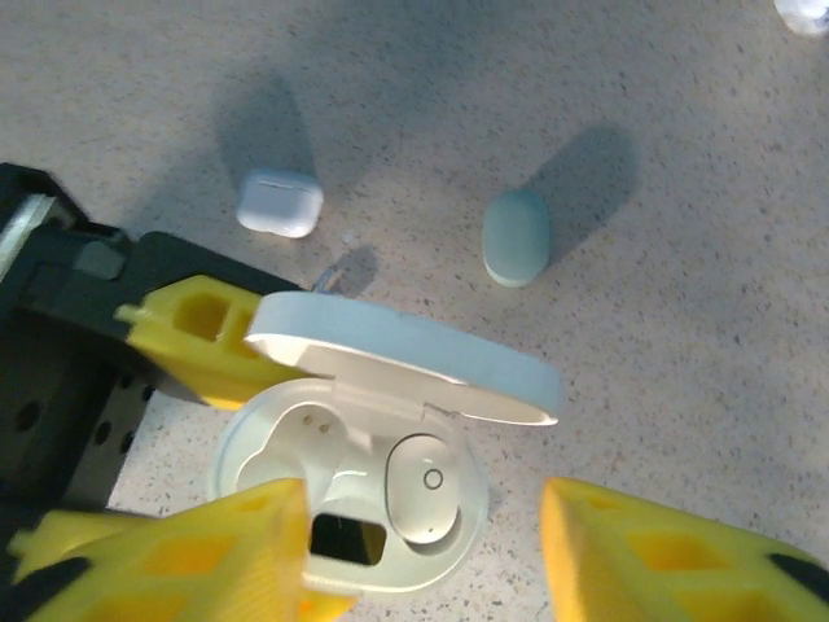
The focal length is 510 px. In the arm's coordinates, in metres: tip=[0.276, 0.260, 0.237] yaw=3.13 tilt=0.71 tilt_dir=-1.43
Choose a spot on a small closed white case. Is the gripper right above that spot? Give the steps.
Small closed white case: pixel (279, 202)
Where the gripper would land: (430, 498)
Offset right in the picture ≈ -0.123 m
Offset up in the picture ≈ 0.169 m
Picture right, in the arm's axes = (cos(yaw), sin(yaw)) = (cos(3.13), sin(3.13)) = (-1.000, 0.012)
Picture up, in the arm's axes = (-sin(yaw), cos(yaw)) = (-0.012, -1.000)
Move = offset right * picture right + offset up * picture up = -0.123 * (-1.000, 0.012) + 0.169 * (-0.012, -1.000) = (0.121, -0.170) m
New position = tip + move = (0.276, 0.260) + (0.121, -0.170) = (0.397, 0.090) m
Distance to move = sqrt(0.121^2 + (-0.170)^2) = 0.209 m
Lined up (within 0.02 m)? 0.209 >= 0.02, so no
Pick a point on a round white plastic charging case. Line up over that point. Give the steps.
Round white plastic charging case: pixel (351, 500)
Where the gripper would land: (430, 498)
Offset right in the picture ≈ -0.016 m
Offset up in the picture ≈ 0.000 m
Picture right, in the arm's axes = (cos(yaw), sin(yaw)) = (cos(3.13), sin(3.13)) = (-1.000, 0.012)
Picture up, in the arm's axes = (-sin(yaw), cos(yaw)) = (-0.012, -1.000)
Move = offset right * picture right + offset up * picture up = -0.016 * (-1.000, 0.012) + 0.000 * (-0.012, -1.000) = (0.016, 0.000) m
New position = tip + move = (0.276, 0.260) + (0.016, 0.000) = (0.292, 0.260) m
Distance to move = sqrt(0.016^2 + 0.000^2) = 0.016 m
Lined up before moving (within 0.02 m)? 0.016 < 0.02, so yes
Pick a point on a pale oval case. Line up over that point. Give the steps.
Pale oval case: pixel (516, 237)
Where the gripper would land: (430, 498)
Offset right in the picture ≈ 0.032 m
Offset up in the picture ≈ 0.131 m
Picture right, in the arm's axes = (cos(yaw), sin(yaw)) = (cos(3.13), sin(3.13)) = (-1.000, 0.012)
Picture up, in the arm's axes = (-sin(yaw), cos(yaw)) = (-0.012, -1.000)
Move = offset right * picture right + offset up * picture up = 0.032 * (-1.000, 0.012) + 0.131 * (-0.012, -1.000) = (-0.034, -0.131) m
New position = tip + move = (0.276, 0.260) + (-0.034, -0.131) = (0.242, 0.129) m
Distance to move = sqrt((-0.034)^2 + (-0.131)^2) = 0.135 m
Lined up before moving (within 0.02 m)? 0.135 >= 0.02, so no
